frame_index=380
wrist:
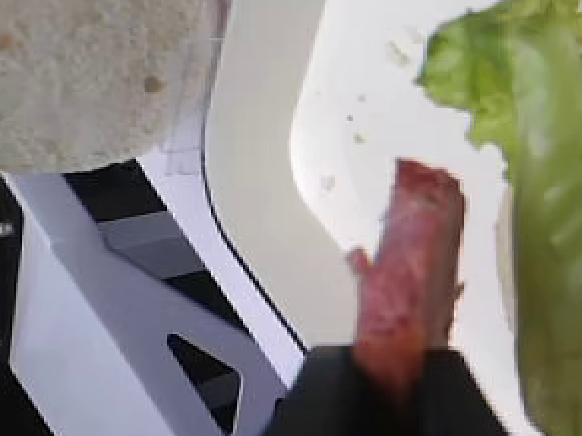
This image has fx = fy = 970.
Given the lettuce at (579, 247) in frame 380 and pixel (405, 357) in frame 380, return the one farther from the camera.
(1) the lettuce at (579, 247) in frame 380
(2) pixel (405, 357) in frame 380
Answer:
(1) the lettuce at (579, 247) in frame 380
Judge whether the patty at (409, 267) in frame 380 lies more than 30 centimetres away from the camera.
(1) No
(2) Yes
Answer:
(1) No
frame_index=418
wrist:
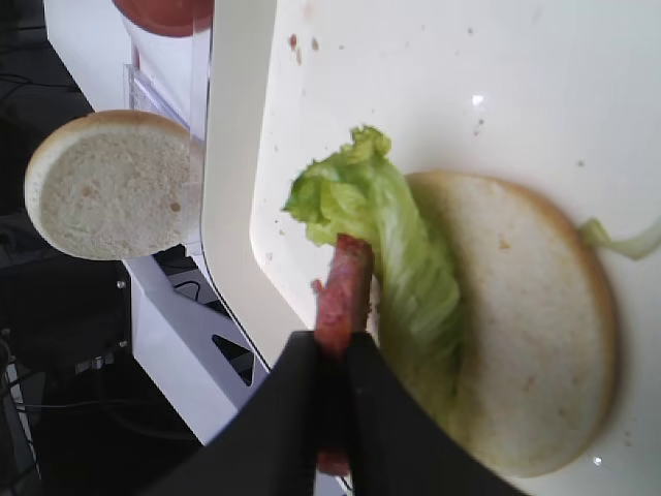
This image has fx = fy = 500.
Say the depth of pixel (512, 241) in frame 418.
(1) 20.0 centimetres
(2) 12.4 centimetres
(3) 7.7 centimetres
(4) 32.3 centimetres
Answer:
(2) 12.4 centimetres
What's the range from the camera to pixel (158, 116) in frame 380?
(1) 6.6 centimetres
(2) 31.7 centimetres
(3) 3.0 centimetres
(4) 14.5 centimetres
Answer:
(2) 31.7 centimetres
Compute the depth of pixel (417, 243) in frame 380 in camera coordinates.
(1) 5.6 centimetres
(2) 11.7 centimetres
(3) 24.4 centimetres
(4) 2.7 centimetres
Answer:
(2) 11.7 centimetres
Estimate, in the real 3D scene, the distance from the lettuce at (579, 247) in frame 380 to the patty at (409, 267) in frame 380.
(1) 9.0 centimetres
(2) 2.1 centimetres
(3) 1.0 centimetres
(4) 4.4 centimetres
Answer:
(4) 4.4 centimetres
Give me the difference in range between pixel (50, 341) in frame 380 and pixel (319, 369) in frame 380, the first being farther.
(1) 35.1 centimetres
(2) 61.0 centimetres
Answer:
(1) 35.1 centimetres
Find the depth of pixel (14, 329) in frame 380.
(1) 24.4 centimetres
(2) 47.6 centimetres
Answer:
(2) 47.6 centimetres
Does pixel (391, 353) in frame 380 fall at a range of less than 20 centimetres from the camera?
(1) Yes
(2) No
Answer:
(1) Yes
